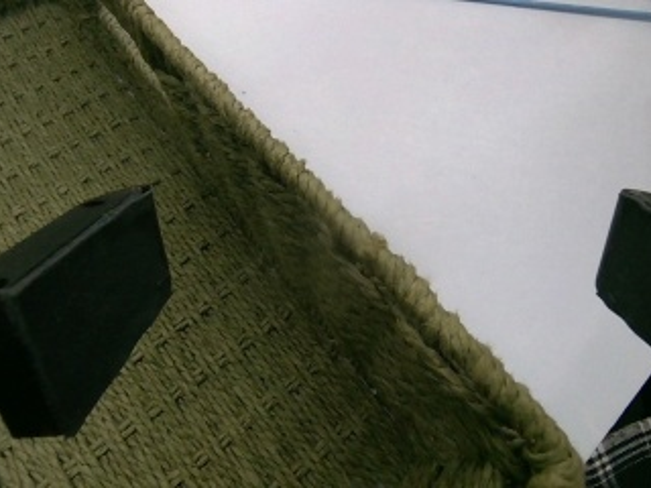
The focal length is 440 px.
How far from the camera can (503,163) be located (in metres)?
0.25

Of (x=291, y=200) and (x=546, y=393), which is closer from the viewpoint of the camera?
(x=291, y=200)

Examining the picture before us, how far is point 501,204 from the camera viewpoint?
238mm

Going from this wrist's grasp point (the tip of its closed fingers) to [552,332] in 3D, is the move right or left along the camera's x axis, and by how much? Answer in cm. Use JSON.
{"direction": "right", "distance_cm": 9.6}

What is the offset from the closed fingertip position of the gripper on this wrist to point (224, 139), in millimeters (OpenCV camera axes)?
(-41, -25, 21)

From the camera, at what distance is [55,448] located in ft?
0.59

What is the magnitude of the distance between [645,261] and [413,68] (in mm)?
248

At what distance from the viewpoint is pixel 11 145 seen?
251mm

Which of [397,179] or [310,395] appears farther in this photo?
[397,179]

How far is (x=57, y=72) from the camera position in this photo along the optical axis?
0.28m

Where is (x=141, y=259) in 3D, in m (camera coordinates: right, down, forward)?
(-0.033, 0.003, 0.082)

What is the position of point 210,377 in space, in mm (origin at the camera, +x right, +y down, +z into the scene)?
(-49, 57, 193)

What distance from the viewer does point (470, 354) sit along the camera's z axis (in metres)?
0.08

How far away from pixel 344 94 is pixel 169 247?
14.0cm

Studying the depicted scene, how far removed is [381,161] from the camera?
251 mm

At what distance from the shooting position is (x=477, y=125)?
26.7cm

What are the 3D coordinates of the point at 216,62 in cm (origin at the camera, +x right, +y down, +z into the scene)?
(-6.9, -11.6, 28.7)

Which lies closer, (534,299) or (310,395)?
(310,395)

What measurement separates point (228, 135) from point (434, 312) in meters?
0.07

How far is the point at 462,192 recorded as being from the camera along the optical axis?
0.793 feet

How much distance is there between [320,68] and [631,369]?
245mm

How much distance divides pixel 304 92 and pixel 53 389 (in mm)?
243

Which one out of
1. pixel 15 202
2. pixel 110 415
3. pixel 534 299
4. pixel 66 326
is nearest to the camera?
pixel 66 326

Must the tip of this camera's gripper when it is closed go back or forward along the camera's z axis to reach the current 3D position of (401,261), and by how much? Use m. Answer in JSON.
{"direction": "back", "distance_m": 0.019}

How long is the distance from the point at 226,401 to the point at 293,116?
16.3 centimetres

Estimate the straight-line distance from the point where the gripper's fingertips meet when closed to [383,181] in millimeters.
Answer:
142

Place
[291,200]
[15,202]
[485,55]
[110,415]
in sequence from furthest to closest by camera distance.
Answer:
1. [485,55]
2. [15,202]
3. [110,415]
4. [291,200]
